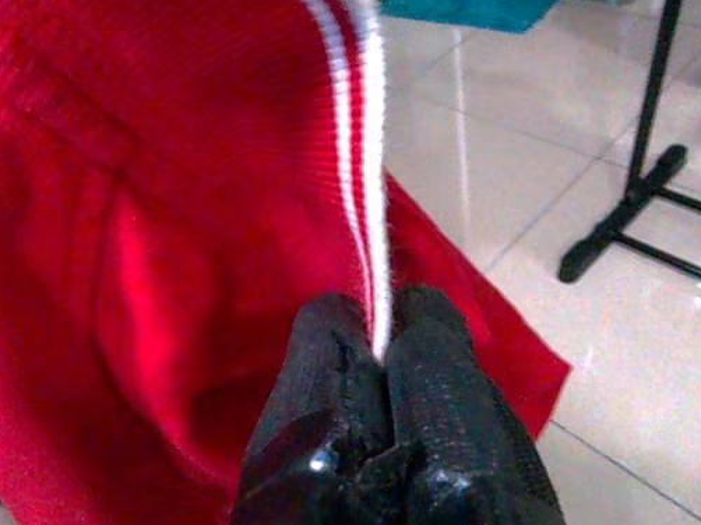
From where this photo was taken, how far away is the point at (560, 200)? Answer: 1047 millimeters
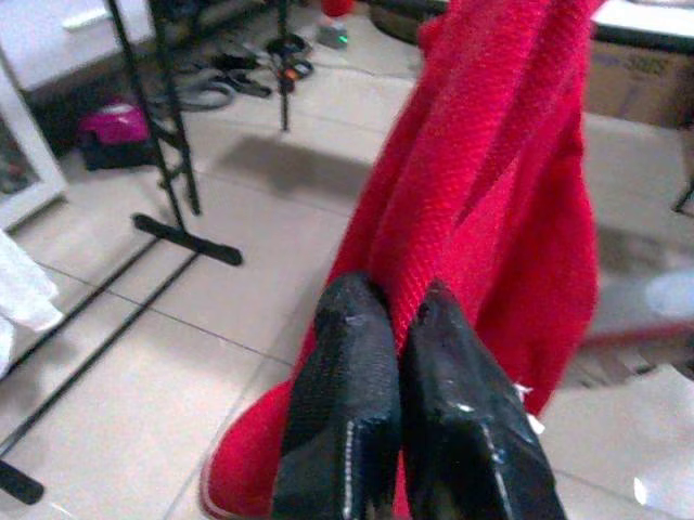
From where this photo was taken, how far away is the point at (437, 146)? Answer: 69 millimeters
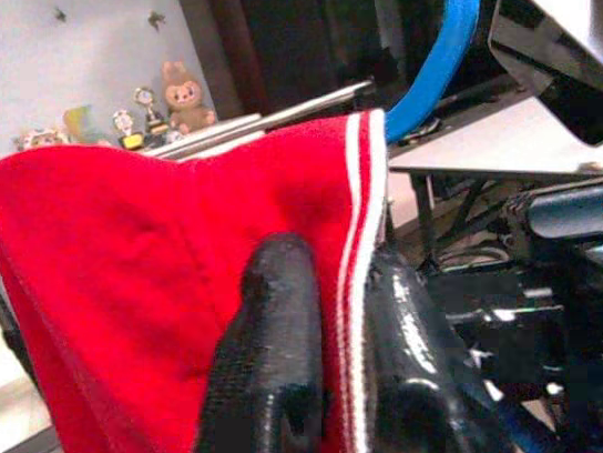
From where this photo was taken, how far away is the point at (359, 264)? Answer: 71 millimeters
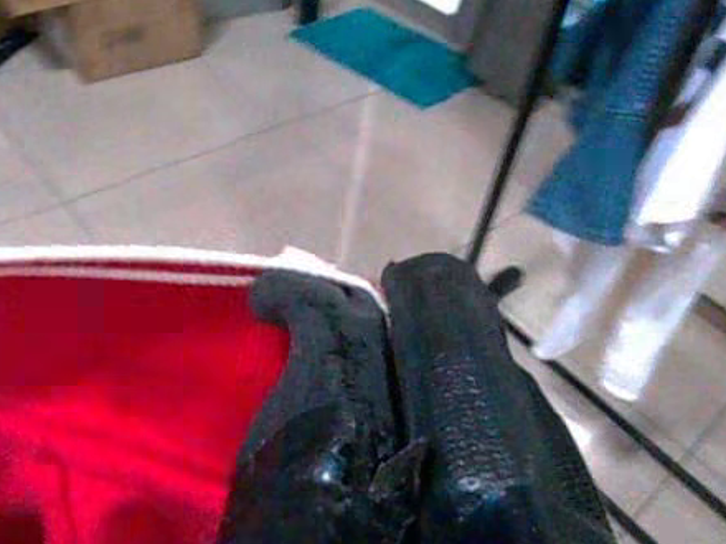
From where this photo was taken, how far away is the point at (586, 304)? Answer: 814 millimeters
